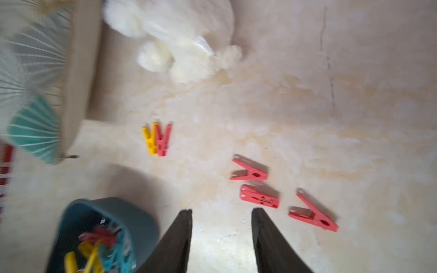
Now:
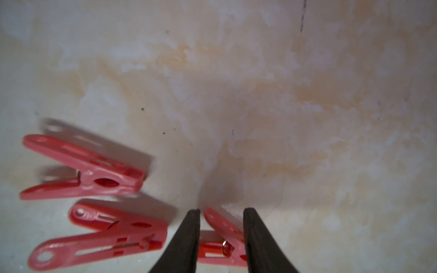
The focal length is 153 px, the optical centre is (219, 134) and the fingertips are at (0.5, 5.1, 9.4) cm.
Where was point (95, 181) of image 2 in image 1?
[252, 174]
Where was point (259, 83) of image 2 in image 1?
[316, 132]
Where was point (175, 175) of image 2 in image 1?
[280, 176]
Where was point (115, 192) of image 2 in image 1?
[259, 178]
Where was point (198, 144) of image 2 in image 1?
[289, 161]
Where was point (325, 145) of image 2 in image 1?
[367, 160]
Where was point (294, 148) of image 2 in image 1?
[345, 162]
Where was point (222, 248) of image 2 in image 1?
[309, 213]
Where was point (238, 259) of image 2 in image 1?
[318, 222]
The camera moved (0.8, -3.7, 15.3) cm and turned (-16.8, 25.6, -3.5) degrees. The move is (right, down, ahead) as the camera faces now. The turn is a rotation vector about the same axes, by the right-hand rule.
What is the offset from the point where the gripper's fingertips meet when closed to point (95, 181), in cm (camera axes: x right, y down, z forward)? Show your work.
Same point in image 1: (252, 174)
Lens distortion: small
Corrected for the turn = (252, 174) rotated by (16.8, -25.6, 3.5) degrees = (181, 127)
Parallax in x = 181 - 95 = 86 px
Pixels from centre = 181 - 219 = -38 px
Depth = (focal length × move right - pixels from centre × move ahead) / parallax = (153 × 0.8 - (-38) × 15.3) / 86 = (122.4 - (-581.4)) / 86 = 703.8 / 86 = 8.2 cm
Right of the camera = (x - centre x) × depth / focal length = (95 - 219) × 8.2 / 153 = -6.6 cm
Down from the camera = (y - centre y) × depth / focal length = (181 - 134) × 8.2 / 153 = 2.5 cm
From the fingertips = (right, down, depth) - fingertips = (-6.6, 2.5, 8.2) - (0.5, 5.1, 9.4) = (-7.1, -2.6, -1.2) cm
Would the fingertips close on that exact spot? no
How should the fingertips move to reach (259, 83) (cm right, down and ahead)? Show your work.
Same point in image 1: (316, 132)
Lens distortion: small
Corrected for the turn = (316, 132) rotated by (16.8, -25.6, 3.5) degrees = (240, 92)
Parallax in x = 240 - 259 = -19 px
Pixels from centre = 240 - 219 = 21 px
Depth = (focal length × move right - pixels from centre × move ahead) / parallax = (153 × 0.8 - 21 × 15.3) / (-19) = (122.4 - 321.3) / (-19) = -198.9 / (-19) = 10.5 cm
Right of the camera ≈ 2.7 cm
Down from the camera ≈ -3.3 cm
From the fingertips = (right, down, depth) - fingertips = (2.7, -3.3, 10.5) - (0.5, 5.1, 9.4) = (2.2, -8.4, 1.1) cm
Would the fingertips close on that exact spot? no
